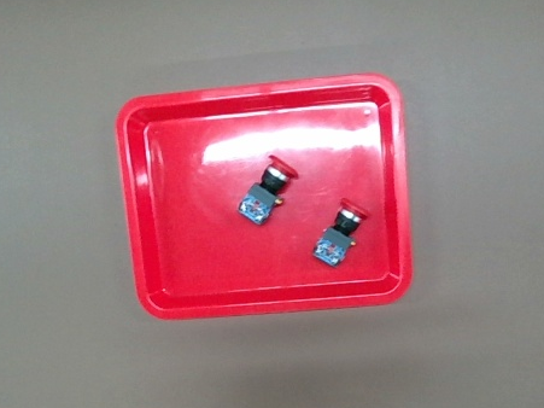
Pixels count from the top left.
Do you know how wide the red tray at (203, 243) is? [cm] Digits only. 33.3
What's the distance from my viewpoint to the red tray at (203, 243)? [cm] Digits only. 58.3
